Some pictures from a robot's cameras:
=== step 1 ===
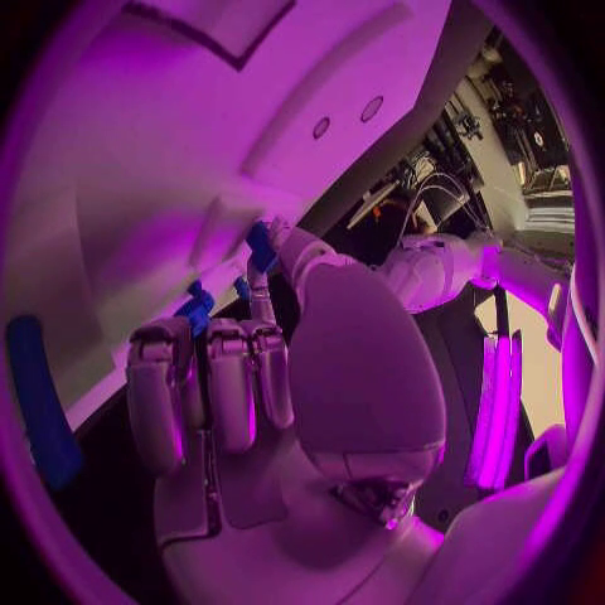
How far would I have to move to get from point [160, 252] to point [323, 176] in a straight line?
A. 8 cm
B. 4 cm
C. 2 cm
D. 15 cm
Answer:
D
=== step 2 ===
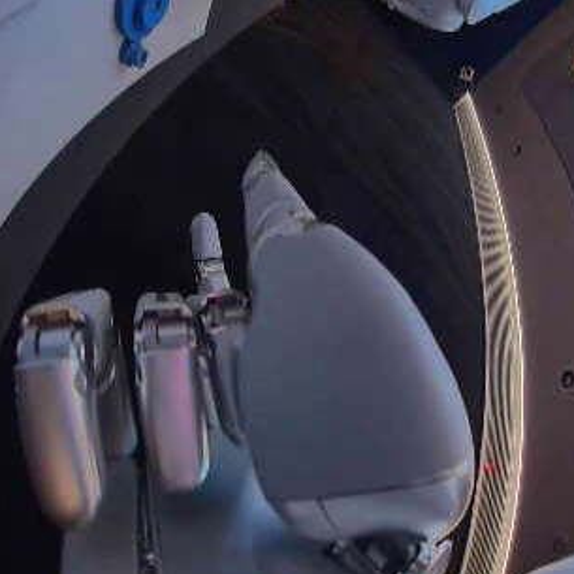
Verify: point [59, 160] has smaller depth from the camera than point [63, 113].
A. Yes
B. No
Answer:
B
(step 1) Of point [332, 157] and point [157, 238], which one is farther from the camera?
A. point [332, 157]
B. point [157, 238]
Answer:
A
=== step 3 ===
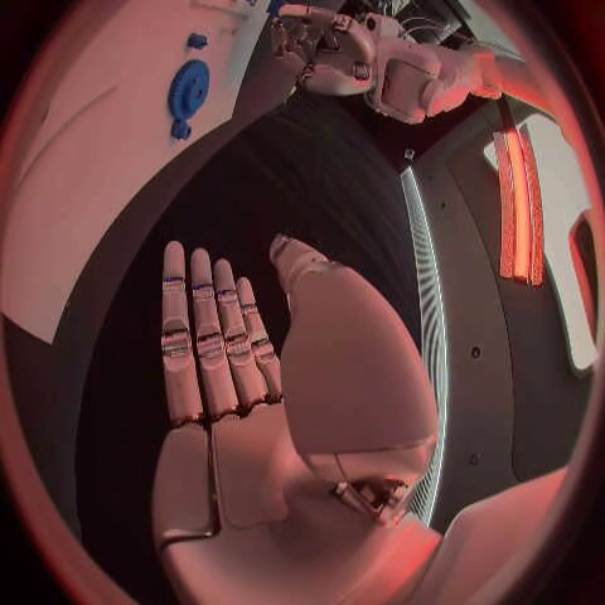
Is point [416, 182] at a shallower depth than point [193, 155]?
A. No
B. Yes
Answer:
A
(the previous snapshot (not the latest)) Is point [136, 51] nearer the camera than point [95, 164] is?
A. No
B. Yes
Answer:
B
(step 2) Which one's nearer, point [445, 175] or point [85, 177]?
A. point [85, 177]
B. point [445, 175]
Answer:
A
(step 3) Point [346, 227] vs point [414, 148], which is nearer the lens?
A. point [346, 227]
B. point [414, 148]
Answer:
A
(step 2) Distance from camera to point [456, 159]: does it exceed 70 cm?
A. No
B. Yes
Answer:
B
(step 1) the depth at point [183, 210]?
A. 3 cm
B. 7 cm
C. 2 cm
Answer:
B
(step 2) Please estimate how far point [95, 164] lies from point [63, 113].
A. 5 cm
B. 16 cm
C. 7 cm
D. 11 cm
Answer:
D
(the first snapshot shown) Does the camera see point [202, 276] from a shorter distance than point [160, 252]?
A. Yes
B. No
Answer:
B
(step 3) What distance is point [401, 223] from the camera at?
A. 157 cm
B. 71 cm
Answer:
A
